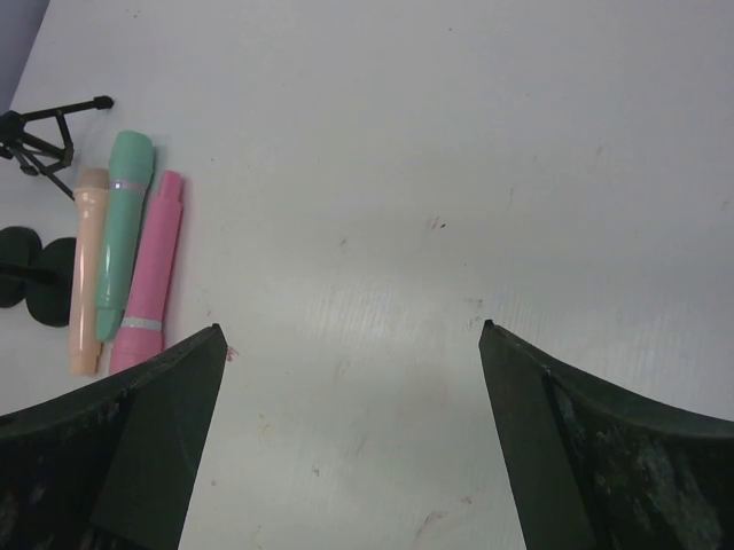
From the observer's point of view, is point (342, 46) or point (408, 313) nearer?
point (408, 313)

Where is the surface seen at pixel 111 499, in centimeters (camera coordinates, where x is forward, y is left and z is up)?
(8.5, 4.9, -4.2)

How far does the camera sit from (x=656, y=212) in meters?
0.320

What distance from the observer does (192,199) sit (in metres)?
0.495

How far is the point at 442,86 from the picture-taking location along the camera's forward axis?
16.07 inches

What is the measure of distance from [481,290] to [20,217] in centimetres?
63.1

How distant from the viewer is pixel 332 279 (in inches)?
16.04

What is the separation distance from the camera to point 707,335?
293 mm

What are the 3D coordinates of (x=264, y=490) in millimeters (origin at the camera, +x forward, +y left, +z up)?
(387, 92, -185)

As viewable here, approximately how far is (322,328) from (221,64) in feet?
1.139

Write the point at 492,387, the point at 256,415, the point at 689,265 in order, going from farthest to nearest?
the point at 256,415 → the point at 689,265 → the point at 492,387

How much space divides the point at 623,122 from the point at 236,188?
1.184ft

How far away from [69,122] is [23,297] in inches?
9.74

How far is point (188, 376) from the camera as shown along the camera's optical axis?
120 mm

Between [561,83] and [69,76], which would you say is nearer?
[561,83]

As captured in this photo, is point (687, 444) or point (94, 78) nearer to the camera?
point (687, 444)

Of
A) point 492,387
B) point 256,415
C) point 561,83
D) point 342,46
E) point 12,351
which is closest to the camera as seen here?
point 492,387

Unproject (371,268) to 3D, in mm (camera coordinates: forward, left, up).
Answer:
(395, -1, 8)

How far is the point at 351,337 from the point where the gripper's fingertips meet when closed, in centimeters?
24.1

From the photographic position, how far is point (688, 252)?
30.7 centimetres

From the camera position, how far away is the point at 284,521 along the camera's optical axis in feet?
1.227

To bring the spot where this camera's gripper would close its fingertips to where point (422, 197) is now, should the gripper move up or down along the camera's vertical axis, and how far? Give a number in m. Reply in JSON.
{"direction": "up", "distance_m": 0.089}

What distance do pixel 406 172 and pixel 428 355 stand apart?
163mm

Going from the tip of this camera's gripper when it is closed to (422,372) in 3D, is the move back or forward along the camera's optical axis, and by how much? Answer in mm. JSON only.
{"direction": "forward", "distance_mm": 209}

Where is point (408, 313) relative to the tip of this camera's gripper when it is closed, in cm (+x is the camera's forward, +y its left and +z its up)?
(22.5, -3.8, -1.0)

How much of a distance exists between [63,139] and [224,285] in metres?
0.321

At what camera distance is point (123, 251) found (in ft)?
1.589
